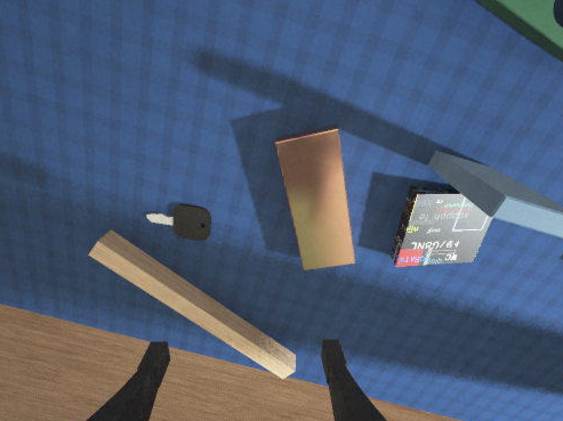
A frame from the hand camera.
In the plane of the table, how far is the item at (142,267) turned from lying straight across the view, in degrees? 42
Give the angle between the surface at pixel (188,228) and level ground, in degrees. 0
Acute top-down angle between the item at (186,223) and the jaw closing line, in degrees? 7
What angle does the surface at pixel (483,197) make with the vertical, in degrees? 0
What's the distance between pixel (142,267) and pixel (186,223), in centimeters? 5.0
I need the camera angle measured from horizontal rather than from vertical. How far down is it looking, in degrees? 65
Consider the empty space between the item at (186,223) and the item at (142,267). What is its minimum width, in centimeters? 3.0
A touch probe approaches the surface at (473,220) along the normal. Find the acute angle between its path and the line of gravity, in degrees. 14
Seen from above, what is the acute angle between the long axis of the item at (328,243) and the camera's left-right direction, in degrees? 78
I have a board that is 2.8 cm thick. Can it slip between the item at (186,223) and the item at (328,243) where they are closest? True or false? True
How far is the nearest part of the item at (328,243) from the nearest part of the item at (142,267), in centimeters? 8.4
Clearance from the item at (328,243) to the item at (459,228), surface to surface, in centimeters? 2.8
